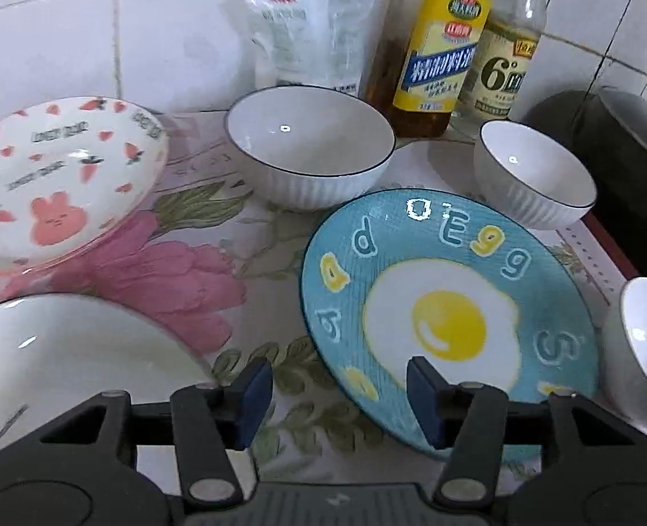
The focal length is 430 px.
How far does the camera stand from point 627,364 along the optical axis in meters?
0.21

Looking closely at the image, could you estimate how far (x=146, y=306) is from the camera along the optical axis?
9.42 inches

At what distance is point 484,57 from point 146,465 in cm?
44.7

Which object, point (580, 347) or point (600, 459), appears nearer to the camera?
point (600, 459)

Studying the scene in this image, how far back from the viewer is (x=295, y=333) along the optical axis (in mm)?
247

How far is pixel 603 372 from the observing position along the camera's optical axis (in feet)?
0.78

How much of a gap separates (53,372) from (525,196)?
1.082ft

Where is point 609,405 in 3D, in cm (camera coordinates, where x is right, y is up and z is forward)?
(19.5, -9.7, 23.5)

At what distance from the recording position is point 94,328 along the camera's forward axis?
0.614ft

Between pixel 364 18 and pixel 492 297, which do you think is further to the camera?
pixel 364 18

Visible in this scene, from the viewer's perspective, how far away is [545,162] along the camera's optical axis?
1.199ft

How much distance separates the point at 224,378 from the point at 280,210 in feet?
0.46

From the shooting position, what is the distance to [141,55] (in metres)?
0.33

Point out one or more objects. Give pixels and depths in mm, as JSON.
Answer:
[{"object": "bottles", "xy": [445, 55], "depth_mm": 352}, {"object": "table", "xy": [192, 279], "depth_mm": 258}, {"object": "blue egg plate", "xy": [445, 314], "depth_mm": 269}, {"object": "sun plate", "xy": [43, 371], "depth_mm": 177}, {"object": "large white bowl", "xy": [310, 147], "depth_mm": 333}, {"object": "small bowl", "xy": [533, 173], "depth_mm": 368}]

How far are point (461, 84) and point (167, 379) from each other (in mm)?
372

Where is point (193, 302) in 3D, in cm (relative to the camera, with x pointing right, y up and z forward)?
(-7.7, -2.4, 24.7)

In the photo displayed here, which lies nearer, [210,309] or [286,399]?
[286,399]

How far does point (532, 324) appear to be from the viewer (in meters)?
0.27
